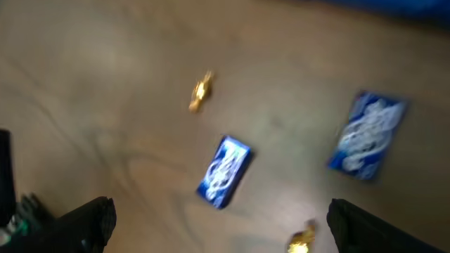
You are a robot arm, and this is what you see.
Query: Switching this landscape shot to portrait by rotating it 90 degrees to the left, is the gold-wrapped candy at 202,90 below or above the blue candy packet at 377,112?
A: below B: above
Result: A
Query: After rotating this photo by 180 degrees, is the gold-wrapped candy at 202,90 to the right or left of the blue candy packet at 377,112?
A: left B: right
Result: B
